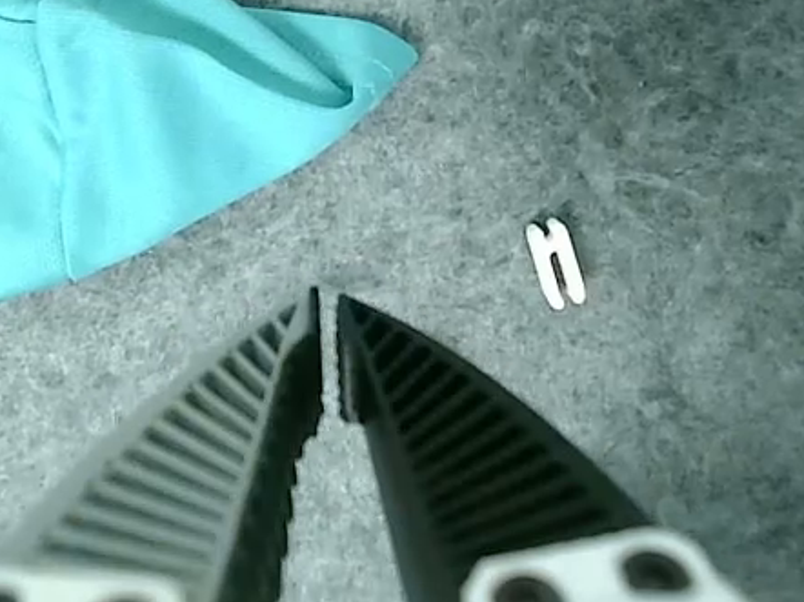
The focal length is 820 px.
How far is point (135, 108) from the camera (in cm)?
18.6
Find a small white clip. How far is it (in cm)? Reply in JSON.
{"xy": [555, 262], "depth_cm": 19.8}
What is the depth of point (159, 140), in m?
0.19
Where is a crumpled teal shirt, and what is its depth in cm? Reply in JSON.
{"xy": [28, 113], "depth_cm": 19.6}
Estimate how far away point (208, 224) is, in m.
0.21
